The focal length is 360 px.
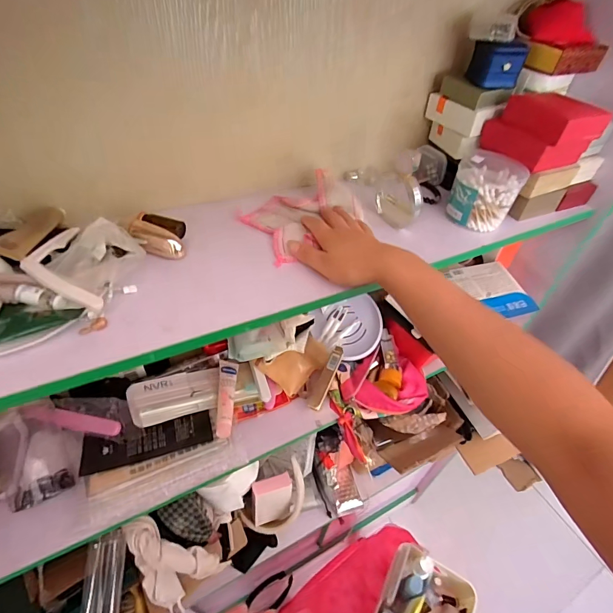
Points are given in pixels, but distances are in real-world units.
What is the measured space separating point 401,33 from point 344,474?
83.2 centimetres

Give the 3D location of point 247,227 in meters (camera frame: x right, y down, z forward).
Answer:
(-0.073, -0.099, 0.453)

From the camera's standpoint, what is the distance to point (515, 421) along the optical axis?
0.276 m

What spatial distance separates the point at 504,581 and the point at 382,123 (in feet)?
4.627

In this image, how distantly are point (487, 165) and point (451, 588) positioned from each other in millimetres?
847

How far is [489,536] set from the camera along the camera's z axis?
119.2 cm

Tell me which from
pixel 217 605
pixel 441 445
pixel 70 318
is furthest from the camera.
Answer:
pixel 217 605

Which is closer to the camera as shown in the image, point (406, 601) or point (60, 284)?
point (60, 284)

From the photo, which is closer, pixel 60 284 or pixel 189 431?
pixel 60 284

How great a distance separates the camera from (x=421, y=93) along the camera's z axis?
544 millimetres

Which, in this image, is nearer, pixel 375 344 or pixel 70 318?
pixel 70 318

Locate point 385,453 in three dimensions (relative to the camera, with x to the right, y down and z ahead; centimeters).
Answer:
(15.8, 29.3, 71.8)

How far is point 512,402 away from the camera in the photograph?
276mm

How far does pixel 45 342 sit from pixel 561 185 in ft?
2.095

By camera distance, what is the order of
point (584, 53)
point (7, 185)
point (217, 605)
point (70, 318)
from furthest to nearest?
point (217, 605) → point (584, 53) → point (7, 185) → point (70, 318)

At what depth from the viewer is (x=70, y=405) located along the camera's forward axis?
1.703 ft

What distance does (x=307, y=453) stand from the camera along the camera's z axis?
72.8 cm

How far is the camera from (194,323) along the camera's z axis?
0.349 metres

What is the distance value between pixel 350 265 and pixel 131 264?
0.699 feet

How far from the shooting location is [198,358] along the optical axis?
2.052ft

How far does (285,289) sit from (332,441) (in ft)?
1.461

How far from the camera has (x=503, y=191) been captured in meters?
0.463

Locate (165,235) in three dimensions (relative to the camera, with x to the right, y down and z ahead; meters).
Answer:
(-0.154, -0.077, 0.399)
